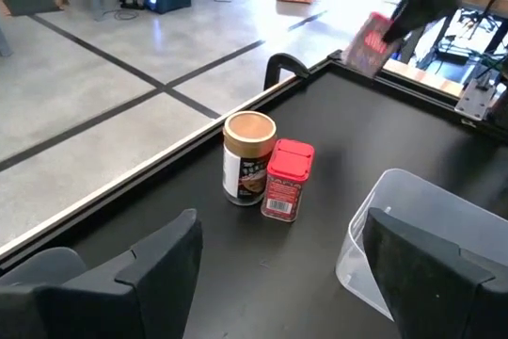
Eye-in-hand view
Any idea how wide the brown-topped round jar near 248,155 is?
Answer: ~5.9 cm
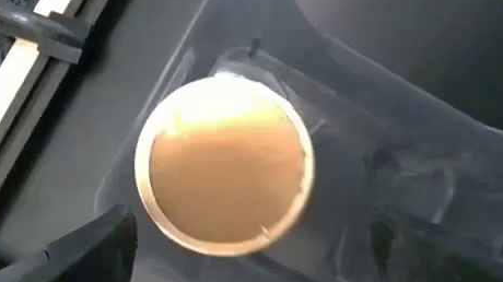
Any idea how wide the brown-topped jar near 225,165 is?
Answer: ~5.9 cm
